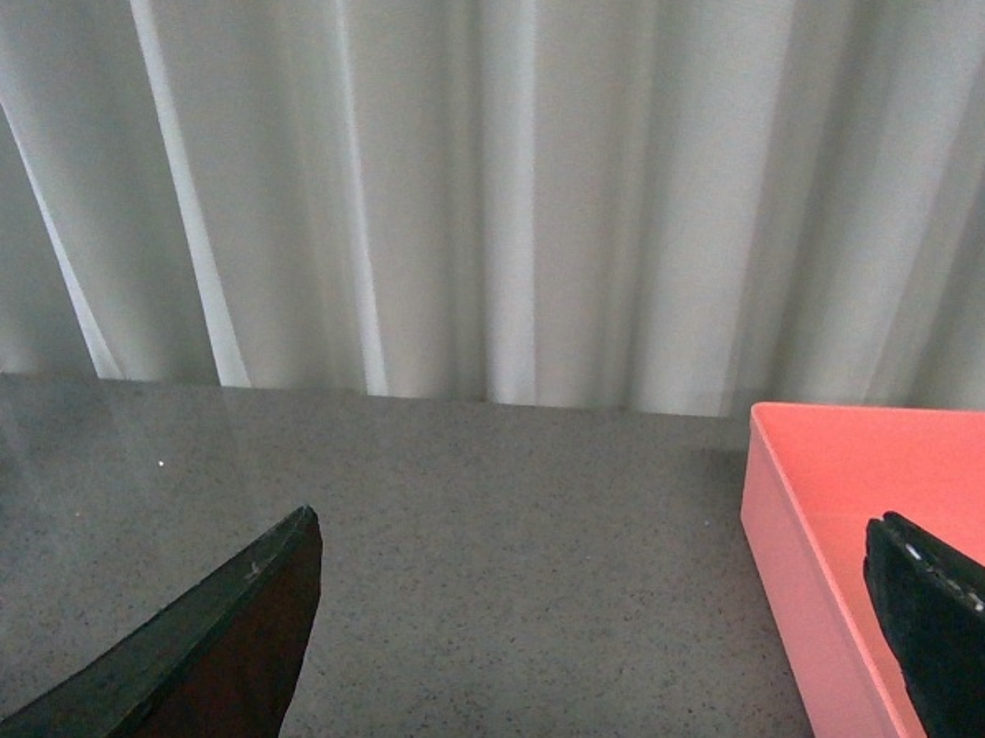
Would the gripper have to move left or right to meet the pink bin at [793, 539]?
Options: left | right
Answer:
right
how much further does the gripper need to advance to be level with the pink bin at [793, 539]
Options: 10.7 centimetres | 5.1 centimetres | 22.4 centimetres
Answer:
22.4 centimetres
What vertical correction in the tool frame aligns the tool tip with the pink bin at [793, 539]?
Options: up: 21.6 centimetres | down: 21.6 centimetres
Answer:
down: 21.6 centimetres
